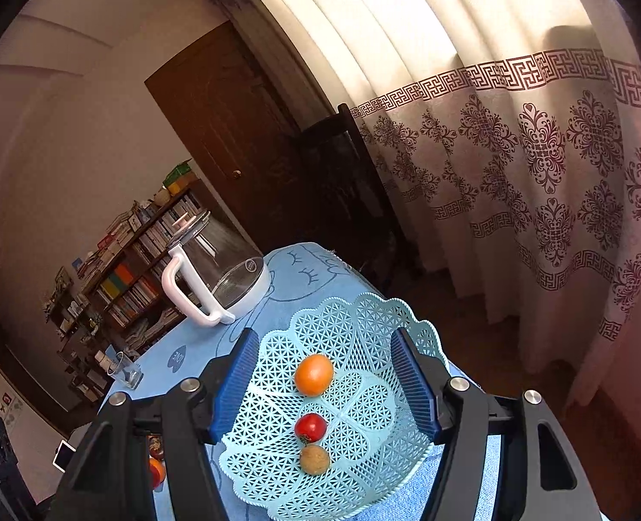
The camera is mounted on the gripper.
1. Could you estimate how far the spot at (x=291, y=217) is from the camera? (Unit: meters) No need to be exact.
2.07 meters
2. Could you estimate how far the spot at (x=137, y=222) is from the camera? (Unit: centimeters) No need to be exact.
169 centimeters
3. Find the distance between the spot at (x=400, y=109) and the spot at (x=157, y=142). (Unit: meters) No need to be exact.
1.85 meters
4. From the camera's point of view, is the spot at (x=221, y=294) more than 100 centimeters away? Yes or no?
no
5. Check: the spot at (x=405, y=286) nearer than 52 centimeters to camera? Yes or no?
no
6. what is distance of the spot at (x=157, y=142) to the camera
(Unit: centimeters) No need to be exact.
162 centimeters
